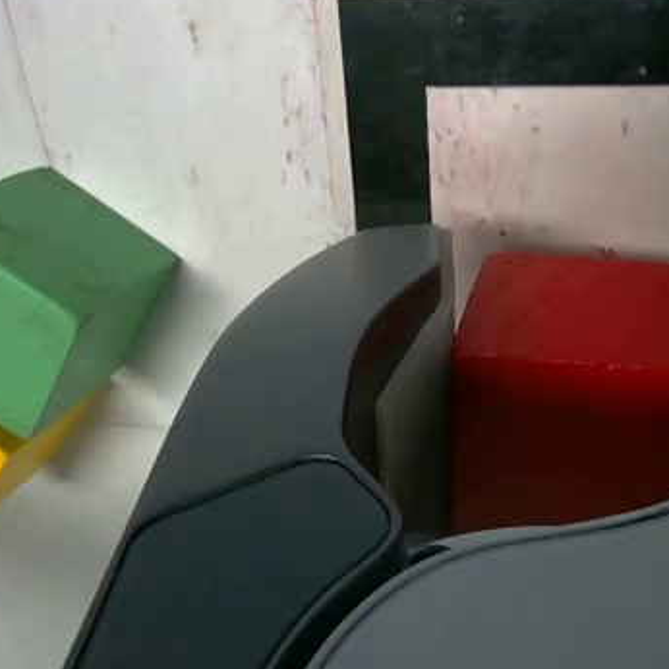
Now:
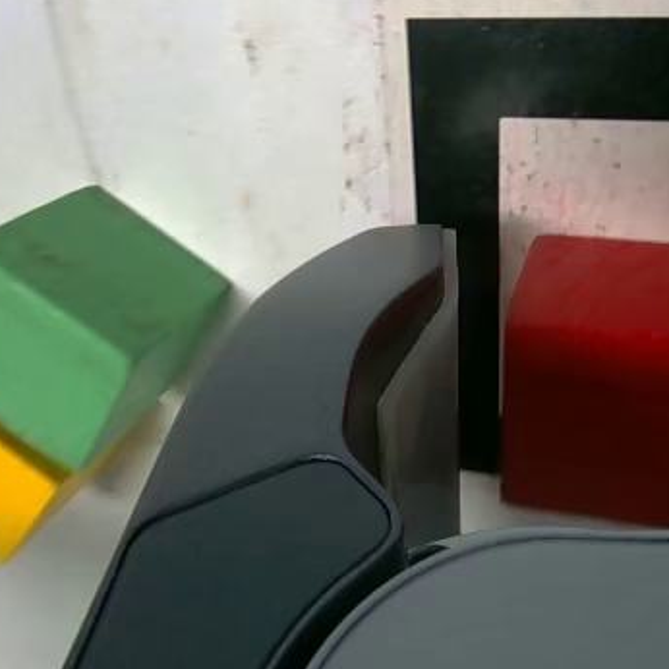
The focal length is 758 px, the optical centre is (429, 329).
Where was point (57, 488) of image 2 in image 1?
[7, 457]
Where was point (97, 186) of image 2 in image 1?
[50, 167]
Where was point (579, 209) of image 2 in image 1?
[503, 174]
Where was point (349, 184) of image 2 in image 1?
[289, 157]
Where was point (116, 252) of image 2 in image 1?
[67, 225]
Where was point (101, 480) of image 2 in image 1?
[55, 464]
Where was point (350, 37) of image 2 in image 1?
[286, 16]
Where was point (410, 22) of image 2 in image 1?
[341, 0]
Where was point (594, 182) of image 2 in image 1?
[516, 147]
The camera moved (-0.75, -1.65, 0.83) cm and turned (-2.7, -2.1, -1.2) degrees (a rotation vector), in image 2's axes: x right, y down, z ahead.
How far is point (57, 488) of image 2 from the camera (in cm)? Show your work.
In image 1: (7, 457)
Lens distortion: small
Without the rotation = (7, 457) rotated by (2.7, 2.1, 1.2) degrees = (43, 410)
Disparity in y = 410 - 488 = -78 px
Pixels from centre = 410 - 329 = 81 px
Depth = (focal length × move down - pixels from centre × move ahead) / disparity = (758 × (-1.65) - 81 × 0.83) / (-78) = (-1250.7 - 67.23) / (-78) = -1317.93 / (-78) = 16.9 cm
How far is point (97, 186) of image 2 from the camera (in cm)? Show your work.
In image 1: (50, 167)
Lens distortion: small
Without the rotation = (50, 167) rotated by (2.7, 2.1, 1.2) degrees = (84, 125)
Disparity in y = 125 - 186 = -61 px
Pixels from centre = 125 - 329 = -204 px
Depth = (focal length × move down - pixels from centre × move ahead) / disparity = (758 × (-1.65) - (-204) × 0.83) / (-61) = (-1250.7 - (-169.32)) / (-61) = -1081.38 / (-61) = 17.7 cm
